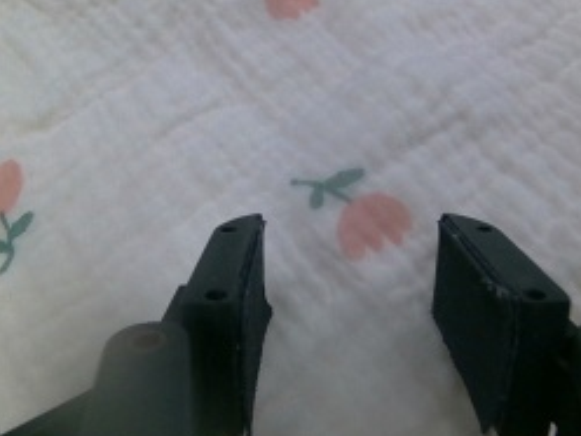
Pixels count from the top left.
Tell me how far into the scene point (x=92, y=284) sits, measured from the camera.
Roughly 4.9 inches.
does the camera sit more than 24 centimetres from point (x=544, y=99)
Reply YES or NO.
NO.
